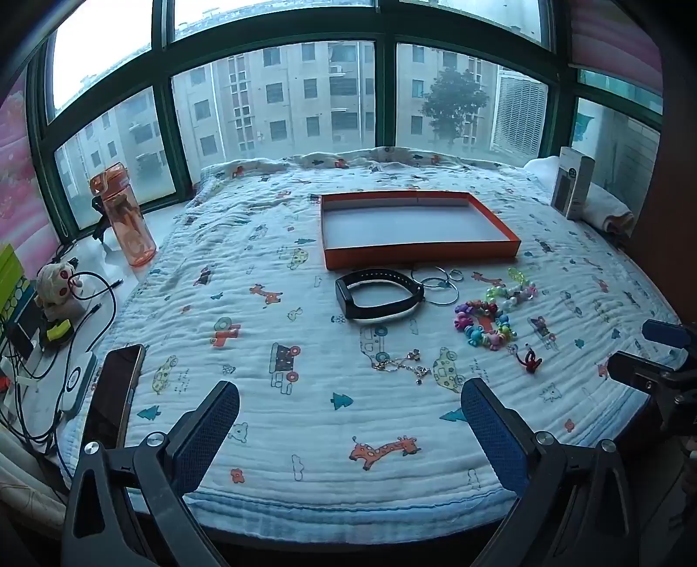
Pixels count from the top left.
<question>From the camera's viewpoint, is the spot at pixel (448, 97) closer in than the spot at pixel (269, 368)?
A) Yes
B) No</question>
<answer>B) No</answer>
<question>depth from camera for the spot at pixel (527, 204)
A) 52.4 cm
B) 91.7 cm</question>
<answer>A) 52.4 cm</answer>
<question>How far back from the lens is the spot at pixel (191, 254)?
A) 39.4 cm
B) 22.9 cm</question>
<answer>A) 39.4 cm</answer>
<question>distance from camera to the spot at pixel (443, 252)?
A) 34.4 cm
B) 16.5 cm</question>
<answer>A) 34.4 cm</answer>
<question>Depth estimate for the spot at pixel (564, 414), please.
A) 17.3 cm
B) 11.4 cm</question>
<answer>A) 17.3 cm</answer>
